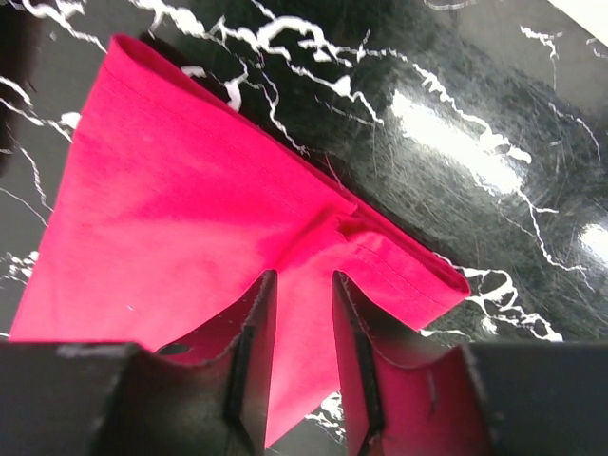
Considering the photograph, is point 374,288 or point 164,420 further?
point 374,288

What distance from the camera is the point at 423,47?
150mm

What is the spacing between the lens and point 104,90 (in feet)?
0.54

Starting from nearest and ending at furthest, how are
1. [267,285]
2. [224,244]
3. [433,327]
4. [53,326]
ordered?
1. [267,285]
2. [224,244]
3. [433,327]
4. [53,326]

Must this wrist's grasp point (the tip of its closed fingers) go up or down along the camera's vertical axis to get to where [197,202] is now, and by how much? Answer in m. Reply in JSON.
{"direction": "up", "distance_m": 0.034}

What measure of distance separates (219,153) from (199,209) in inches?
1.31

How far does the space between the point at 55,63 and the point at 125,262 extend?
0.351ft

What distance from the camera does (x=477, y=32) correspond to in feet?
0.48

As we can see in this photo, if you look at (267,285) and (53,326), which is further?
(53,326)

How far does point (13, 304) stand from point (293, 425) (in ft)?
0.71

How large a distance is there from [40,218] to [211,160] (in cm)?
12.2

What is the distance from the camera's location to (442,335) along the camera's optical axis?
227 mm

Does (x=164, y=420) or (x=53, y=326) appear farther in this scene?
(x=53, y=326)

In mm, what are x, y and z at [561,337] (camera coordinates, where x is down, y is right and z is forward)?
(63, 151, 219)

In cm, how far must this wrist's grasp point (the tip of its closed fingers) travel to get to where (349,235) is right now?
4.1

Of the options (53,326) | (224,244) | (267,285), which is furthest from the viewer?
(53,326)

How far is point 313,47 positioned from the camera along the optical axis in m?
0.15

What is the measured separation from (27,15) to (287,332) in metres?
0.20

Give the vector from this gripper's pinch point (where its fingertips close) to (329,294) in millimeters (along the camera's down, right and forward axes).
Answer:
(15, 13, 56)

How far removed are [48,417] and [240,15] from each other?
0.16 meters

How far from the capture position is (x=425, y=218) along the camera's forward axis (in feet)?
0.62

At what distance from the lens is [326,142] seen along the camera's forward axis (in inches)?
6.87

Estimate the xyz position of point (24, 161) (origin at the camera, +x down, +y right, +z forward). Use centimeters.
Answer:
(-3.8, -15.2, 19.7)

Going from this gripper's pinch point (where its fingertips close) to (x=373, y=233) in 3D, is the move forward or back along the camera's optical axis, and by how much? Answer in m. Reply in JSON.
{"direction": "forward", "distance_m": 0.029}

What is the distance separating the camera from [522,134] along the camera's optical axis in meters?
0.16

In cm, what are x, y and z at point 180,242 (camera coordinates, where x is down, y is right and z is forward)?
(0.6, -6.9, 20.3)

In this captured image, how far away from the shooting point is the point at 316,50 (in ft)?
0.51
